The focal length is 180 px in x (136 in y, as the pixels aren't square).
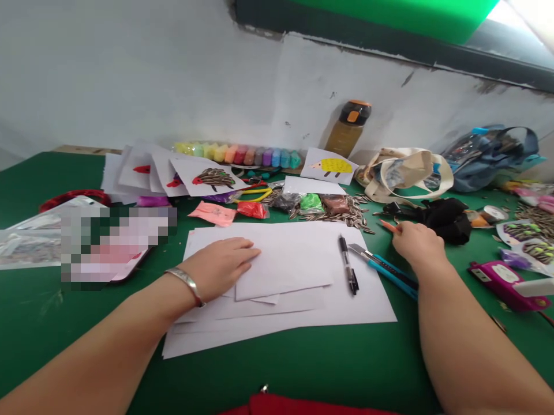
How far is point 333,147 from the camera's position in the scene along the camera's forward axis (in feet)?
1.52

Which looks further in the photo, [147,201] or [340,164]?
[340,164]

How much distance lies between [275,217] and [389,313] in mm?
277

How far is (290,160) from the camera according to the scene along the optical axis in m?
0.49

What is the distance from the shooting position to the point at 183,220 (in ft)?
1.16

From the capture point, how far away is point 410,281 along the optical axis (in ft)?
0.91

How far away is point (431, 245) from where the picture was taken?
0.27 m

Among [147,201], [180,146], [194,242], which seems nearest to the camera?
[194,242]

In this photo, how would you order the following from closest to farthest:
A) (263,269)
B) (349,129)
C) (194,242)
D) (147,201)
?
(263,269) → (194,242) → (147,201) → (349,129)

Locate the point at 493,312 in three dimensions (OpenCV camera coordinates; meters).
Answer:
(0.363, 0.233, 0.261)

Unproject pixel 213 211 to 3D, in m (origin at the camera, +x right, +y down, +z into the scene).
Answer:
(-0.125, 0.010, 0.373)

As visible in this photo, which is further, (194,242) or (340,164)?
(340,164)

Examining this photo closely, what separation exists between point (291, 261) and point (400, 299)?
0.617 feet

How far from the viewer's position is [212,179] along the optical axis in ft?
1.28

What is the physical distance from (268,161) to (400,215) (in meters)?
0.39

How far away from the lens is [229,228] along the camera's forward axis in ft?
1.15

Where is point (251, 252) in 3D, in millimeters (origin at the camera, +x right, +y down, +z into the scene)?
(-37, 89, 273)

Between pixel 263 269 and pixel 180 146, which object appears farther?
pixel 180 146

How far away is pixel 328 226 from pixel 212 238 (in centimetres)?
22.8

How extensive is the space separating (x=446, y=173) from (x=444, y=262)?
338 millimetres

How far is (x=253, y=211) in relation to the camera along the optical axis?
37.0 centimetres

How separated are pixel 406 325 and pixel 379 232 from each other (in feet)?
0.67

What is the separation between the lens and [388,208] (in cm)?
39.9
